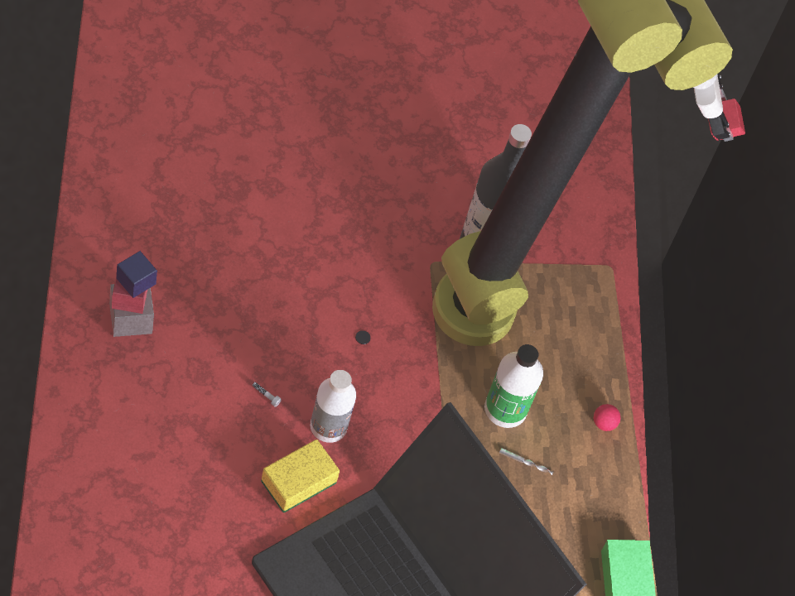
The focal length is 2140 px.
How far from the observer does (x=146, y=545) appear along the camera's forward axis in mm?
2963

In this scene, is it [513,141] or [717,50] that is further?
[513,141]

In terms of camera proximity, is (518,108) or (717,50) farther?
(518,108)

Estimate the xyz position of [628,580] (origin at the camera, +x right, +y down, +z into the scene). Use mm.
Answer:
(323, 396, 2998)

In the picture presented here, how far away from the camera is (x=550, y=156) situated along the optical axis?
9.377 ft

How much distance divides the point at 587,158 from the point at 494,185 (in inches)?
13.57

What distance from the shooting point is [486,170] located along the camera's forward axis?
3.124 meters

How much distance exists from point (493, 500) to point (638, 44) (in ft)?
2.199

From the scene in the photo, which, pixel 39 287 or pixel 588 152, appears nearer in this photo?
pixel 588 152

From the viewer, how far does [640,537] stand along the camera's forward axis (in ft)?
10.104

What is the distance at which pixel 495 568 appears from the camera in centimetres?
292.0

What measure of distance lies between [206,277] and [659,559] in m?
1.333

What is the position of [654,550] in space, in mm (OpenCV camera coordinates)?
(497, 488, 4135)

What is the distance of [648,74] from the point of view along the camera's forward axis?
4.732 metres

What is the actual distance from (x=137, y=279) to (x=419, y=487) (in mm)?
492

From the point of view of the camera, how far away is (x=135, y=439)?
3.042 metres

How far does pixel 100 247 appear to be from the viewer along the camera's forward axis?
3196 millimetres
